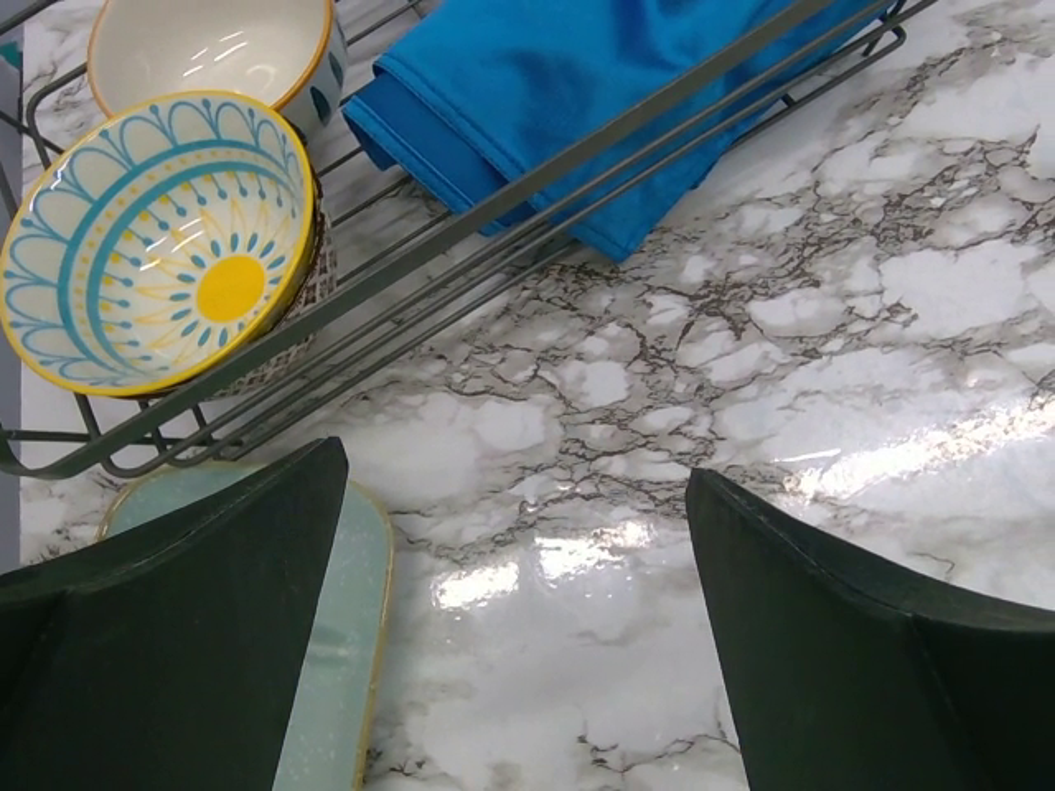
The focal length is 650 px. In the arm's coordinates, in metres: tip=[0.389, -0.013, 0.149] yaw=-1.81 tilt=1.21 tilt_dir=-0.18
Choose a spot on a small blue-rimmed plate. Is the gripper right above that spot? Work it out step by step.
Small blue-rimmed plate: pixel (327, 734)
Where the gripper would land: (563, 547)
Gap right in the image ≈ -0.095 m
Gap up in the image ≈ -0.072 m
Image right, in the arm's axes = (cos(yaw), sin(yaw)) = (cos(-1.81), sin(-1.81)) = (-0.237, -0.972)
Image up, in the arm's axes = (-sin(yaw), cos(yaw)) = (0.972, -0.237)
Move = gap right · image right + gap up · image up = -0.095 · (-0.237, -0.972) + (-0.072) · (0.972, -0.237) = (-0.047, 0.109) m
Target = tip + move = (0.389, -0.013) + (-0.047, 0.109) = (0.342, 0.096) m
Length of the move = √((-0.047)² + 0.109²) = 0.119 m
Lined up (within 0.02 m)? 0.119 ≥ 0.02, so no
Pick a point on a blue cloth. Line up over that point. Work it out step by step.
Blue cloth: pixel (492, 86)
Where the gripper would land: (563, 547)
Gap right in the image ≈ -0.014 m
Gap up in the image ≈ 0.155 m
Image right, in the arm's axes = (cos(yaw), sin(yaw)) = (cos(-1.81), sin(-1.81)) = (-0.237, -0.972)
Image up, in the arm's axes = (-sin(yaw), cos(yaw)) = (0.972, -0.237)
Move = gap right · image right + gap up · image up = -0.014 · (-0.237, -0.972) + 0.155 · (0.972, -0.237) = (0.154, -0.023) m
Target = tip + move = (0.389, -0.013) + (0.154, -0.023) = (0.543, -0.036) m
Length of the move = √(0.154² + (-0.023)²) = 0.156 m
Lined up before the move (within 0.02 m)? 0.156 ≥ 0.02, so no
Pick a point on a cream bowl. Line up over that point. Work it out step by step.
Cream bowl: pixel (269, 50)
Where the gripper would land: (563, 547)
Gap right in the image ≈ -0.132 m
Gap up in the image ≈ 0.228 m
Image right, in the arm's axes = (cos(yaw), sin(yaw)) = (cos(-1.81), sin(-1.81)) = (-0.237, -0.972)
Image up, in the arm's axes = (-sin(yaw), cos(yaw)) = (0.972, -0.237)
Move = gap right · image right + gap up · image up = -0.132 · (-0.237, -0.972) + 0.228 · (0.972, -0.237) = (0.253, 0.074) m
Target = tip + move = (0.389, -0.013) + (0.253, 0.074) = (0.642, 0.061) m
Length of the move = √(0.253² + 0.074²) = 0.264 m
Lined up before the move (within 0.02 m)? 0.264 ≥ 0.02, so no
